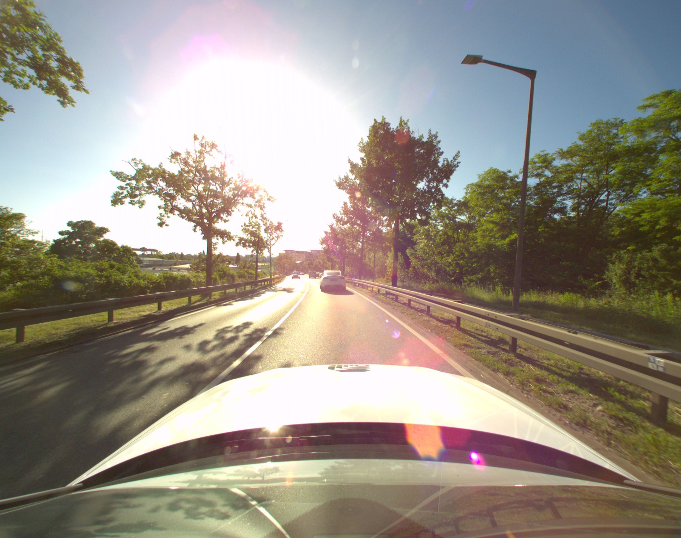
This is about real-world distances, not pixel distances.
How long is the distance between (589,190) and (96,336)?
26.2 meters

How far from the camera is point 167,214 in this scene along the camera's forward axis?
13007mm

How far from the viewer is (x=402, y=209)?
46.9 ft

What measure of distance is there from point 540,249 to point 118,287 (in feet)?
81.9

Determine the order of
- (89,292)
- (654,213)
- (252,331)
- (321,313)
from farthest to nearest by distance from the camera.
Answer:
1. (654,213)
2. (89,292)
3. (321,313)
4. (252,331)

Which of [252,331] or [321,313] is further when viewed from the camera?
[321,313]

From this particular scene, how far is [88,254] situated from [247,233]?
1148cm

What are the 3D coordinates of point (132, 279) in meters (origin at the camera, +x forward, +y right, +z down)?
(12.92, -10.80, 0.60)

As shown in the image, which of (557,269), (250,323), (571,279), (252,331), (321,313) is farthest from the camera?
(557,269)

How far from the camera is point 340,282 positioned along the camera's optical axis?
1844 cm

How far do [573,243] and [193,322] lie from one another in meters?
23.3

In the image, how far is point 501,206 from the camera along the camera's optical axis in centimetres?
2297

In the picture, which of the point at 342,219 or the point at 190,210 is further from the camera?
the point at 342,219

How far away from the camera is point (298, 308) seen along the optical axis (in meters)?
10.4

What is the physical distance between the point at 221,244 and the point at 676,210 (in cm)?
2124

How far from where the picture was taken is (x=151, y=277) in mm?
14538

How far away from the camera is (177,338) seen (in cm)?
588

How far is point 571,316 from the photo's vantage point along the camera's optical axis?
333 inches

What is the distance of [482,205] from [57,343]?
27.0 m

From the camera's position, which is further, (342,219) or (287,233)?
(287,233)

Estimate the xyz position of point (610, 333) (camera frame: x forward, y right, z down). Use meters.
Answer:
(6.18, 6.45, 1.58)

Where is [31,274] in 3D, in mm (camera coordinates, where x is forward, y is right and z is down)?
(10168, -12538, 288)

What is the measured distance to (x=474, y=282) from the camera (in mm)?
20684
